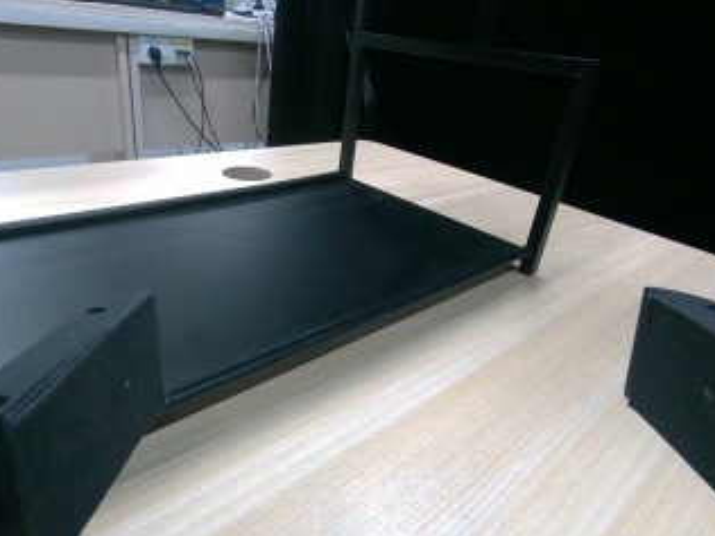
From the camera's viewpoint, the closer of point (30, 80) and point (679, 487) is point (679, 487).
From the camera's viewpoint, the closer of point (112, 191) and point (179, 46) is point (112, 191).
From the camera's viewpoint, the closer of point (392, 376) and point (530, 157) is point (392, 376).
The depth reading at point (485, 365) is 259 millimeters.
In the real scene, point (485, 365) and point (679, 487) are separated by 96 millimeters, point to point.
